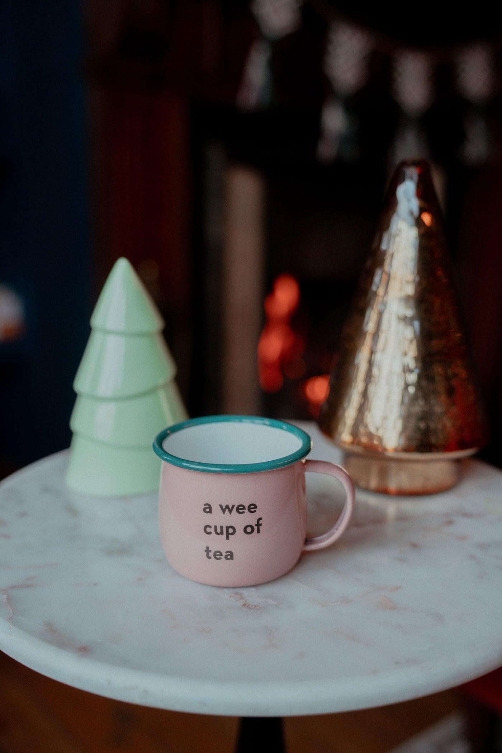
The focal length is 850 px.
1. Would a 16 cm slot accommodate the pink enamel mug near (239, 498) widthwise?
Yes.
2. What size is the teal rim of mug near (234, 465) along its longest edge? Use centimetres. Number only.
8.9
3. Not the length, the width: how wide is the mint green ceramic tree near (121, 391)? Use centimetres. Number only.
7.6
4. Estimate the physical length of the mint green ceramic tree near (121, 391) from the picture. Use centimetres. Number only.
16.2
